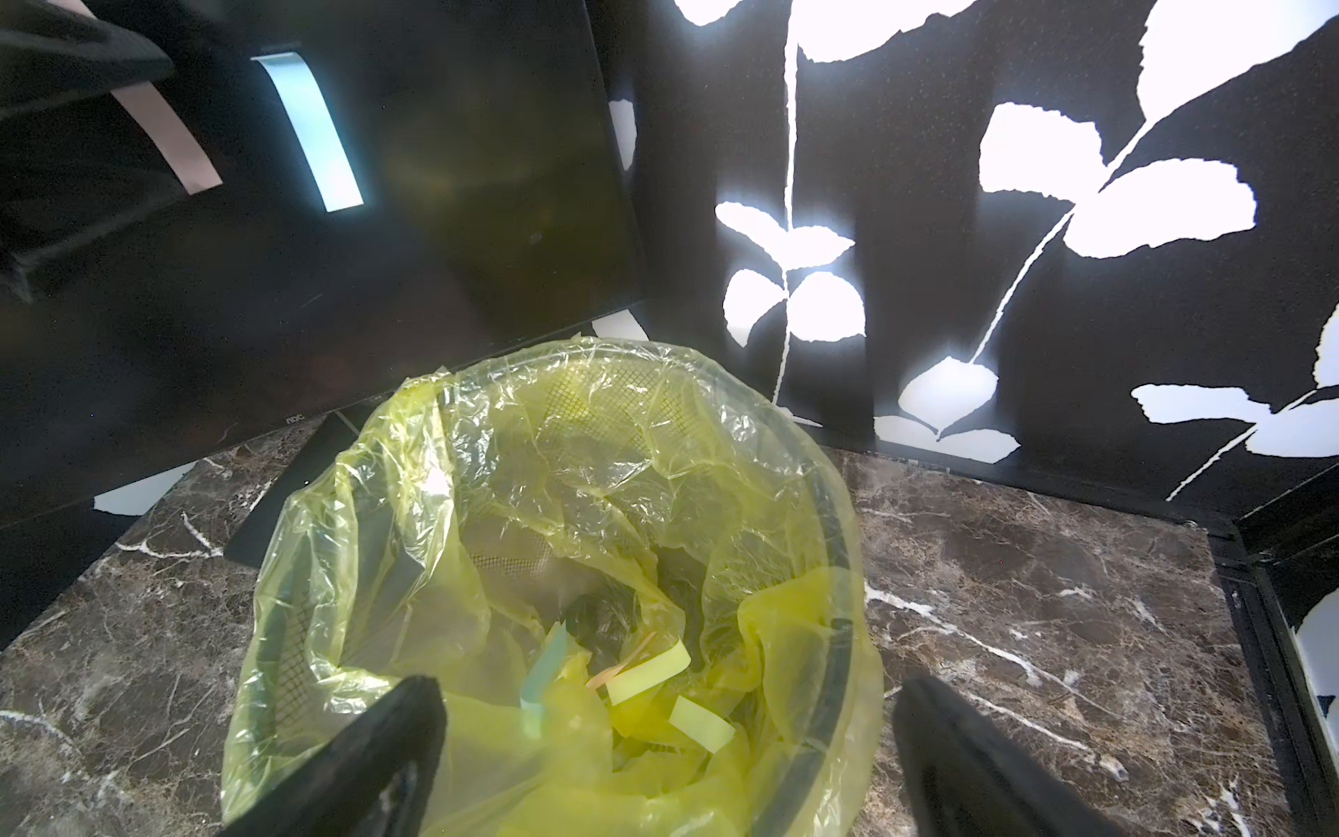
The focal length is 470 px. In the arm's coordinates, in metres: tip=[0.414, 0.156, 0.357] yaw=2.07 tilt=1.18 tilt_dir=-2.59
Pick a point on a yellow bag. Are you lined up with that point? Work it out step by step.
Yellow bag: at (583, 486)
Going straight down, the gripper lands at: (716, 822)
Error right in the image: about -0.077 m
Error up in the image: about 0.163 m
Image right, in the arm's axes = (cos(yaw), sin(yaw)) = (cos(2.07), sin(2.07)) = (-0.479, 0.878)
Image up, in the arm's axes = (-sin(yaw), cos(yaw)) = (-0.878, -0.479)
Move = error right * image right + error up * image up = -0.077 * (-0.479, 0.878) + 0.163 * (-0.878, -0.479) = (-0.106, -0.146) m
Target = tip + move = (0.414, 0.156) + (-0.106, -0.146) = (0.308, 0.010) m
Distance to move = sqrt((-0.106)^2 + (-0.146)^2) = 0.180 m
Lined up (within 0.02 m)? 0.180 >= 0.02, so no
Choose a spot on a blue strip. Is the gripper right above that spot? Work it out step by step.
Blue strip: at (300, 94)
Going straight down, the gripper lands at: (716, 822)
Error right in the image: about -0.188 m
Error up in the image: about 0.255 m
Image right, in the arm's axes = (cos(yaw), sin(yaw)) = (cos(2.07), sin(2.07)) = (-0.479, 0.878)
Image up, in the arm's axes = (-sin(yaw), cos(yaw)) = (-0.878, -0.479)
Move = error right * image right + error up * image up = -0.188 * (-0.479, 0.878) + 0.255 * (-0.878, -0.479) = (-0.134, -0.287) m
Target = tip + move = (0.414, 0.156) + (-0.134, -0.287) = (0.280, -0.131) m
Distance to move = sqrt((-0.134)^2 + (-0.287)^2) = 0.317 m
Lined up (within 0.02 m)? 0.317 >= 0.02, so no
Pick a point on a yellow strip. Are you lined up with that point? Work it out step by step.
Yellow strip: at (667, 664)
Going straight down, the gripper lands at: (716, 822)
Error right in the image: about -0.032 m
Error up in the image: about 0.088 m
Image right, in the arm's axes = (cos(yaw), sin(yaw)) = (cos(2.07), sin(2.07)) = (-0.479, 0.878)
Image up, in the arm's axes = (-sin(yaw), cos(yaw)) = (-0.878, -0.479)
Move = error right * image right + error up * image up = -0.032 * (-0.479, 0.878) + 0.088 * (-0.878, -0.479) = (-0.062, -0.070) m
Target = tip + move = (0.414, 0.156) + (-0.062, -0.070) = (0.352, 0.086) m
Distance to move = sqrt((-0.062)^2 + (-0.070)^2) = 0.094 m
Lined up (within 0.02 m)? 0.094 >= 0.02, so no
